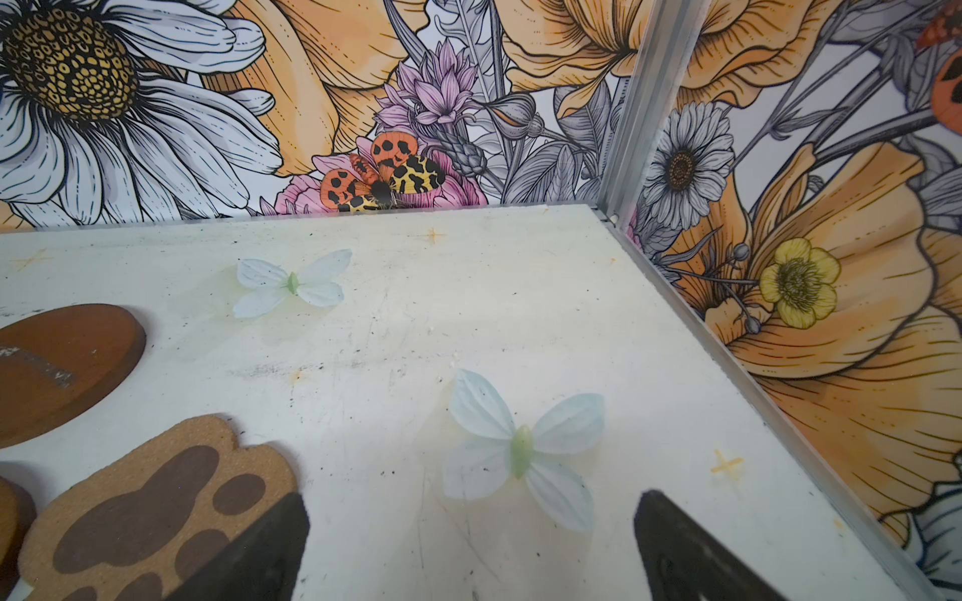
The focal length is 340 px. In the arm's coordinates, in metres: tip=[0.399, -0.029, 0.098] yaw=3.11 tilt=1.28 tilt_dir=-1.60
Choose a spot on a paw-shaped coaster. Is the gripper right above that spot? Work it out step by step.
Paw-shaped coaster: pixel (135, 529)
Where the gripper would land: (463, 587)
Error right in the picture ≈ -0.164 m
Error up in the picture ≈ 0.021 m
Picture right, in the arm's axes = (cos(yaw), sin(yaw)) = (cos(3.11), sin(3.11)) = (-1.000, 0.032)
Picture up, in the arm's axes = (-sin(yaw), cos(yaw)) = (-0.032, -1.000)
Move = error right * picture right + error up * picture up = -0.164 * (-1.000, 0.032) + 0.021 * (-0.032, -1.000) = (0.163, -0.026) m
Target = tip + move = (0.399, -0.029) + (0.163, -0.026) = (0.562, -0.055) m
Length of the move = sqrt(0.163^2 + (-0.026)^2) = 0.165 m
Lined up (within 0.02 m)? 0.165 >= 0.02, so no
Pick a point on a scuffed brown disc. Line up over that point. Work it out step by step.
Scuffed brown disc: pixel (71, 351)
Where the gripper would land: (463, 587)
Error right in the picture ≈ -0.269 m
Error up in the picture ≈ 0.121 m
Picture right, in the arm's axes = (cos(yaw), sin(yaw)) = (cos(3.11), sin(3.11)) = (-1.000, 0.032)
Picture up, in the arm's axes = (-sin(yaw), cos(yaw)) = (-0.032, -1.000)
Move = error right * picture right + error up * picture up = -0.269 * (-1.000, 0.032) + 0.121 * (-0.032, -1.000) = (0.265, -0.130) m
Target = tip + move = (0.399, -0.029) + (0.265, -0.130) = (0.664, -0.159) m
Length of the move = sqrt(0.265^2 + (-0.130)^2) = 0.295 m
Lined up before moving (within 0.02 m)? 0.295 >= 0.02, so no
